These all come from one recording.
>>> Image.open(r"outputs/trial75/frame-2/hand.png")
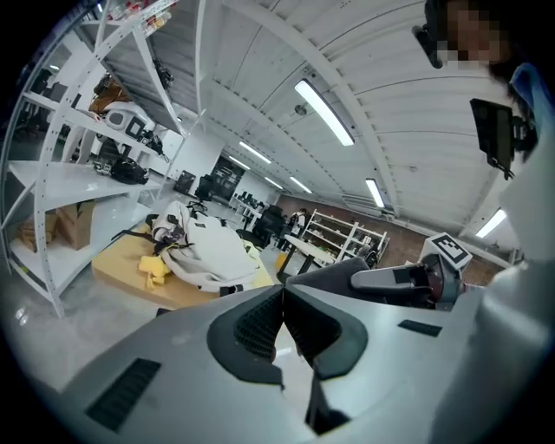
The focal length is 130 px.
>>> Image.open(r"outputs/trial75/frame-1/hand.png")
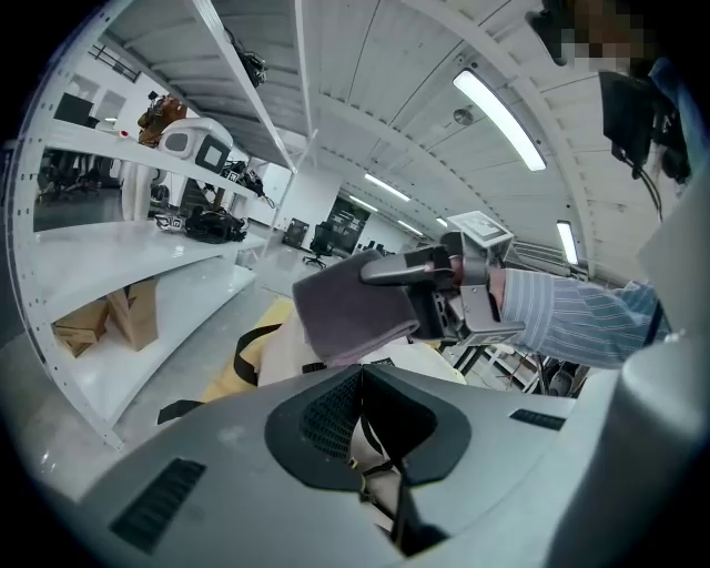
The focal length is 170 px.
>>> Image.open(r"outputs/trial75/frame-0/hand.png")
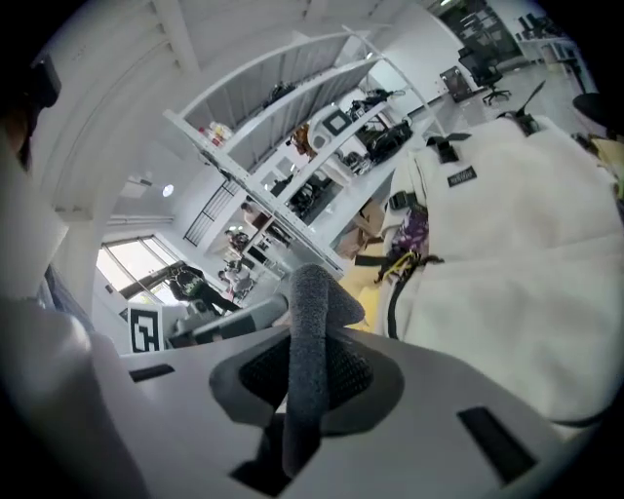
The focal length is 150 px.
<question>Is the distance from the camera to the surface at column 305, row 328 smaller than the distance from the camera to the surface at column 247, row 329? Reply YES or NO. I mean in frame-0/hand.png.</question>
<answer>YES.</answer>
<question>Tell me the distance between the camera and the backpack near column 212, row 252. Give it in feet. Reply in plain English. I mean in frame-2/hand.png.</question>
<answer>1.3 ft from the camera.</answer>
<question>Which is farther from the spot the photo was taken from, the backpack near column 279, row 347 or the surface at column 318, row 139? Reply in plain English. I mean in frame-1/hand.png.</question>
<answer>The surface at column 318, row 139.</answer>
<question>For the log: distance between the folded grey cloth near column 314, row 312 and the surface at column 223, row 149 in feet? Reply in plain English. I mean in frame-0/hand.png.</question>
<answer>Estimated: 3.1 ft.</answer>
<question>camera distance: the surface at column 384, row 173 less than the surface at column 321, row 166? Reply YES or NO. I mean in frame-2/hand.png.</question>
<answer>YES.</answer>
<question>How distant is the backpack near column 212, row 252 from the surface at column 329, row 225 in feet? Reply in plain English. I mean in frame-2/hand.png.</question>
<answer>approx 16.1 ft</answer>
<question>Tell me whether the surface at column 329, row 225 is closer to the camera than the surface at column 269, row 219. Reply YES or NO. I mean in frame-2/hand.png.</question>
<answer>NO.</answer>
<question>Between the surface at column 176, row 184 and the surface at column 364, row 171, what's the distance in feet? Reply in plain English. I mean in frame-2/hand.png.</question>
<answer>About 20.3 ft.</answer>
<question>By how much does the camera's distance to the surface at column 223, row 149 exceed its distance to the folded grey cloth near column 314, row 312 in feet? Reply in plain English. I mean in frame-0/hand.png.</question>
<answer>1.8 ft behind.</answer>
